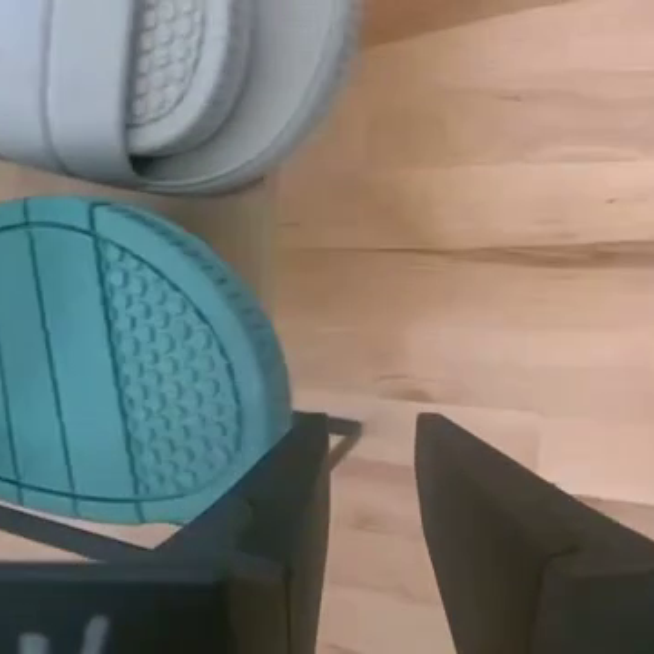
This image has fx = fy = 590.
(1) Which side edge of the image does the light grey slide near x=157, y=97 fail to be nearer to than the teal slide near x=24, y=355, left or right?
Solution: left
(2) Scanning this photo from top to bottom, which of the light grey slide near x=157, y=97 or the teal slide near x=24, y=355 do you reach last?
Solution: the teal slide
(3) After trading the spots of the light grey slide near x=157, y=97 and the teal slide near x=24, y=355, which way would the light grey slide near x=157, y=97 have moved in the picture, right or left?
Solution: left
(4) Sweeping your gaze up the frame from its lower edge, which would you notice first, the teal slide near x=24, y=355 or the light grey slide near x=157, y=97?
Solution: the teal slide
